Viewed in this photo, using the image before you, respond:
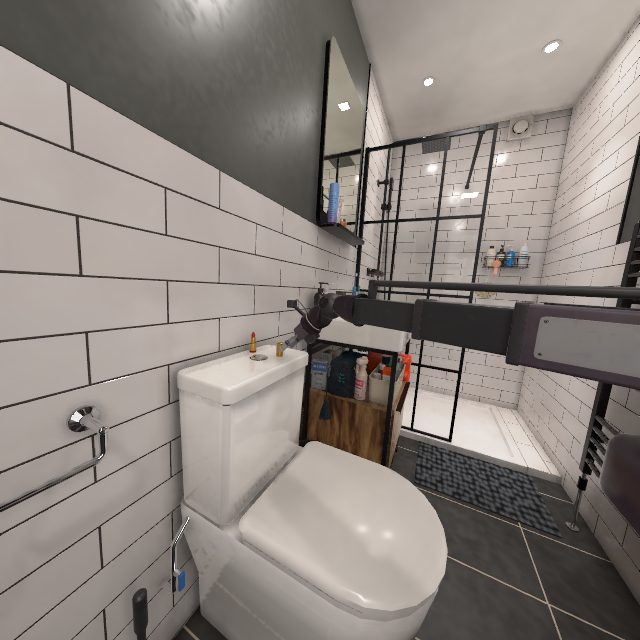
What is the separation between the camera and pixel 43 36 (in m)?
0.356

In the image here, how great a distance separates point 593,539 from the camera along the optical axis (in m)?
1.048

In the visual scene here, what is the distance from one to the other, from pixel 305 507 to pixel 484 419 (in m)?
1.972

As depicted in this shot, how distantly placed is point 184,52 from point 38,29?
0.273 m

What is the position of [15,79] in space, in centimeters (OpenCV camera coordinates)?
(-42.2, -33.3, 33.5)

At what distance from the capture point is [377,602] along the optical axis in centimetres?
42.3

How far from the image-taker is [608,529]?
0.993 metres

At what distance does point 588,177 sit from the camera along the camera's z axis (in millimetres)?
1471

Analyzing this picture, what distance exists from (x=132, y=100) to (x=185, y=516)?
942 mm

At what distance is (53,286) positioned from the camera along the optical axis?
391mm

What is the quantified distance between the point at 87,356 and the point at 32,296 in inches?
4.92

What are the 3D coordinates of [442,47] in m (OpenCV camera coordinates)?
(0.722, -1.606, 1.423)

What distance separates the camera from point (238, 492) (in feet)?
1.950

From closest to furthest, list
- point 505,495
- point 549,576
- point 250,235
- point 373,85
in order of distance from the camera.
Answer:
1. point 250,235
2. point 549,576
3. point 505,495
4. point 373,85

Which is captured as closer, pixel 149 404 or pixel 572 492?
pixel 149 404

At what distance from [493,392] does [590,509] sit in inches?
45.24

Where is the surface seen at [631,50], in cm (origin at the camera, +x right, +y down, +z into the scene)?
(158.7, -137.3, 123.0)

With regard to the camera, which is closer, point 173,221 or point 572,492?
point 173,221

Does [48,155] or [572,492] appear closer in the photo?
[48,155]

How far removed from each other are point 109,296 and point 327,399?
881 millimetres

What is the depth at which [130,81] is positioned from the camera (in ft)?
1.492

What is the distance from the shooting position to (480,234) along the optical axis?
1.419 meters

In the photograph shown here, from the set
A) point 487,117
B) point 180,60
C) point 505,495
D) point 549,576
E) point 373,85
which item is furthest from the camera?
point 487,117
